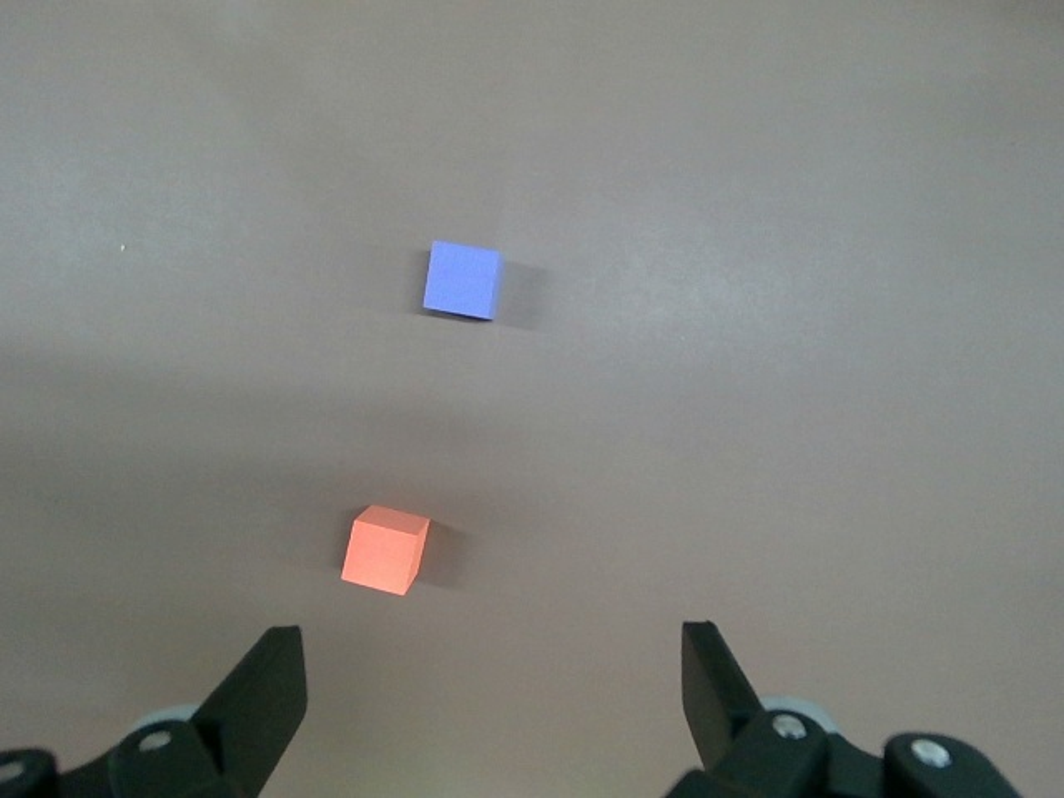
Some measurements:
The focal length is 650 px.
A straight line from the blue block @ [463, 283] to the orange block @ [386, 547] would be 0.25 metres long.
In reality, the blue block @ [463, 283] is 0.06 metres wide.
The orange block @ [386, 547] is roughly 0.07 metres across.
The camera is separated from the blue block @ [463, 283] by 0.57 metres.
